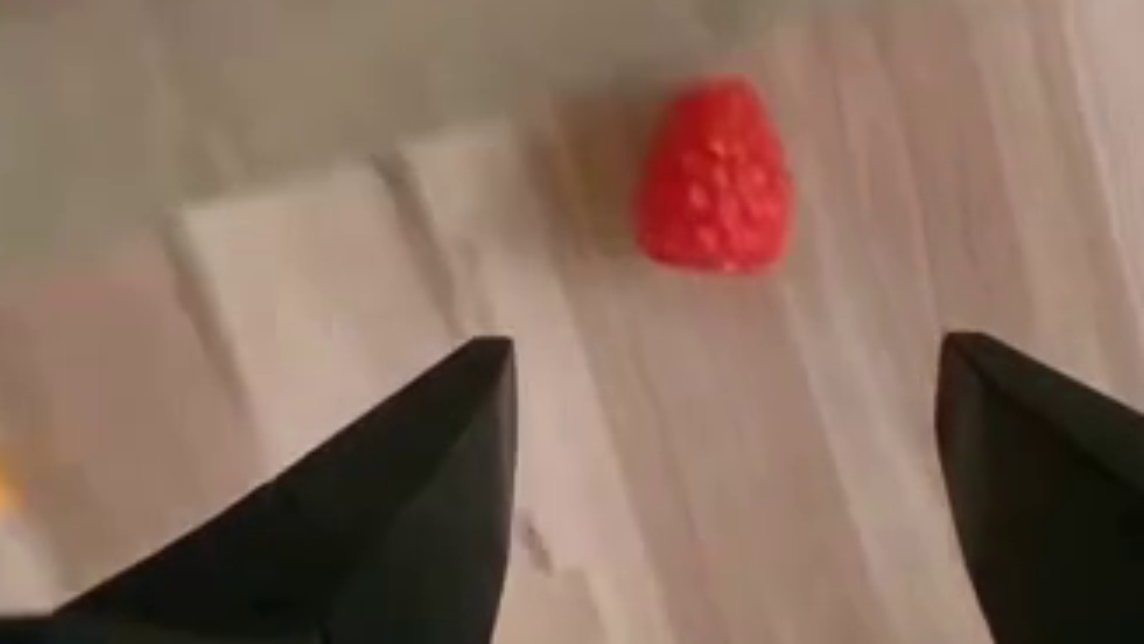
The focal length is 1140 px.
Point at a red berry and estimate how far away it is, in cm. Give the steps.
Position in the image: (718, 180)
Edges: (715, 82), (715, 271)
Size in the image = 271 - 82 = 189 px
Real size ~ 2.7 cm
Distance = focal length * real size / size in the image = 1140 * 2.7 / 189 = 16.3 cm
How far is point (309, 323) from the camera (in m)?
0.184
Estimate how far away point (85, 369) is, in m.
0.187
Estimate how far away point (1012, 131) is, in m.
0.174
